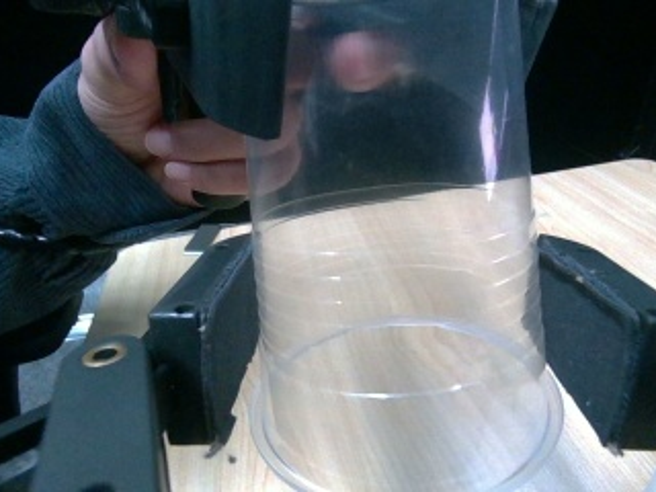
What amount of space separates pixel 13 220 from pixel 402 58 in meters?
0.21

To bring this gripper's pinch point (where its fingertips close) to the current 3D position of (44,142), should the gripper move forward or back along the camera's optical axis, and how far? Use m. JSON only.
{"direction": "forward", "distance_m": 0.082}

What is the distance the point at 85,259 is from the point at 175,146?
10.5 centimetres

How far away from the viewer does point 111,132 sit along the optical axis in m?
0.18

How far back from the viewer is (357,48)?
64 mm

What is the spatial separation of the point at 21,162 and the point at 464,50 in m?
0.21

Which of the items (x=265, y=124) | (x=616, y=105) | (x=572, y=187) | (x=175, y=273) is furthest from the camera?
(x=616, y=105)

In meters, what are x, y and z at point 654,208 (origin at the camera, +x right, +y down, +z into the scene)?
(0.320, -0.037, 0.417)

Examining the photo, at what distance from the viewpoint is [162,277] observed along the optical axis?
1.282 ft

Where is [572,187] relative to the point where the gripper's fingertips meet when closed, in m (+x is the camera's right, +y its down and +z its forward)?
(0.248, -0.069, 0.350)

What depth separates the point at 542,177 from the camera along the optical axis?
486mm

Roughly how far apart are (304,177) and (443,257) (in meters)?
0.03

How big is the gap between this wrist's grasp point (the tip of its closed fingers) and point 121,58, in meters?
0.11

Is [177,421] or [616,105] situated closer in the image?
[177,421]

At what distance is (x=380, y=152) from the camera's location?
69 mm

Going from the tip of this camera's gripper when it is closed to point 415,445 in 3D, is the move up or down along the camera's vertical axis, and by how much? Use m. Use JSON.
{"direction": "down", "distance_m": 0.027}

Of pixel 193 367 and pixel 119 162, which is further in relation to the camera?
pixel 119 162

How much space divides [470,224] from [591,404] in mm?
39

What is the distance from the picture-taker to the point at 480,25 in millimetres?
66

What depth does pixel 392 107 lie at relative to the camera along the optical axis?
6.8cm

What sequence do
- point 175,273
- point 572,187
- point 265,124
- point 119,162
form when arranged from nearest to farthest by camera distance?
point 265,124, point 119,162, point 175,273, point 572,187

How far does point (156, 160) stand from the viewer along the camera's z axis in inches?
7.89

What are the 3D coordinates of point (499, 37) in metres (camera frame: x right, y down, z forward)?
(0.026, -0.032, 0.067)

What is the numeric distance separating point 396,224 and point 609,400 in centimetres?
4.5

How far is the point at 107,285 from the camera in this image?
386 mm

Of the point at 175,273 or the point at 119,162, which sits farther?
the point at 175,273

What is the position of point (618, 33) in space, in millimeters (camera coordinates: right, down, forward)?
(660, -483, 970)
